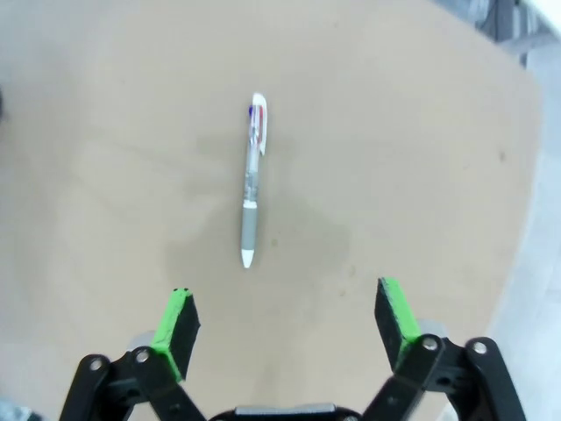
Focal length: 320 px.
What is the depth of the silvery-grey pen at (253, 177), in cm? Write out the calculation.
Real span ~ 14.1 cm
Edges: (247, 268), (260, 94)
Apparent span = sqrt((260 - 247)**2 + (268 - 94)**2) = 174 px
Distance = focal length * real span / apparent span = 320 * 14.1 / 174 = 25.9 cm
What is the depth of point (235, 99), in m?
0.243
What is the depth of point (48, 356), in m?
0.240
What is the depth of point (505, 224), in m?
0.307
